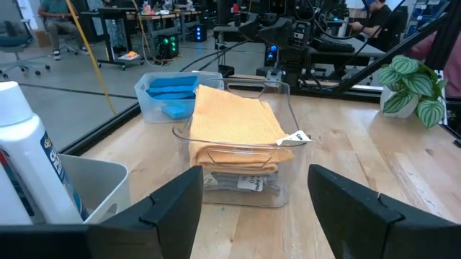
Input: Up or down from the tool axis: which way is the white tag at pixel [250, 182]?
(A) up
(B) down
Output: B
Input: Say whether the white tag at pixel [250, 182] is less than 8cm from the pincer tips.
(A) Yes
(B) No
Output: B
